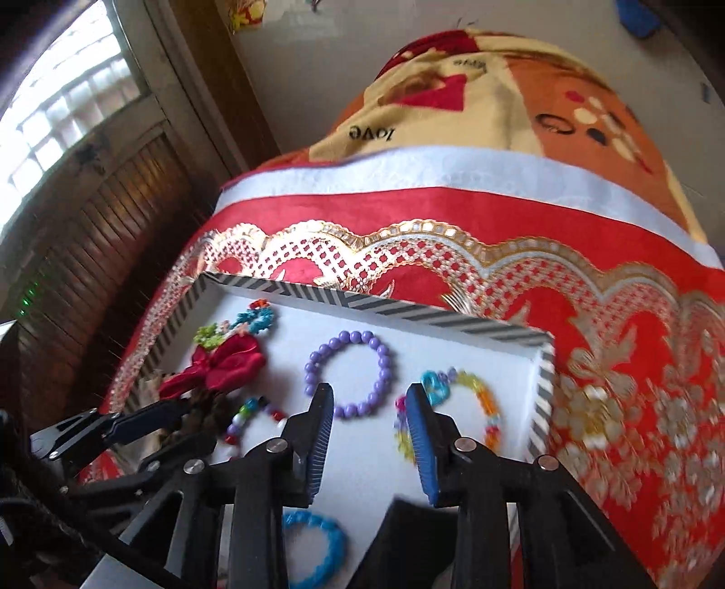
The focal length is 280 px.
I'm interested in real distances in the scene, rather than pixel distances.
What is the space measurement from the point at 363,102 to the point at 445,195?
276 mm

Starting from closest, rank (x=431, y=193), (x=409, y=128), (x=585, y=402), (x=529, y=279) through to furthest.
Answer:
(x=585, y=402) < (x=529, y=279) < (x=431, y=193) < (x=409, y=128)

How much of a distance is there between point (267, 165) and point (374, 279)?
241 millimetres

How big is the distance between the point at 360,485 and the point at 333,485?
18 mm

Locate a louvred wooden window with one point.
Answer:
(68,150)

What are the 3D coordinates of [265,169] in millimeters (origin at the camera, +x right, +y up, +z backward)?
(-128, 196, -307)

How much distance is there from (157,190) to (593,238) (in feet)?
2.171

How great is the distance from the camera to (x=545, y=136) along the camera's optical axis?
0.649ft

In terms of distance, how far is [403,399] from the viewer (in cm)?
17.8

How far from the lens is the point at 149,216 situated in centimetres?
38.9

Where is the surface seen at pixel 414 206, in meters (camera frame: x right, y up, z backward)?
(0.043, 0.099, -0.226)

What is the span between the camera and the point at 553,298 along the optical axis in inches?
7.08

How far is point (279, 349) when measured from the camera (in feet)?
0.752

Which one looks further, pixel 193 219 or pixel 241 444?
pixel 193 219

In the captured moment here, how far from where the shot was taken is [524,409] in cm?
15.4

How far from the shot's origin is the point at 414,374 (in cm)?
19.0

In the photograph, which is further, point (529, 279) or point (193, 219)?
point (193, 219)

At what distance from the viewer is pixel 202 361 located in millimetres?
215
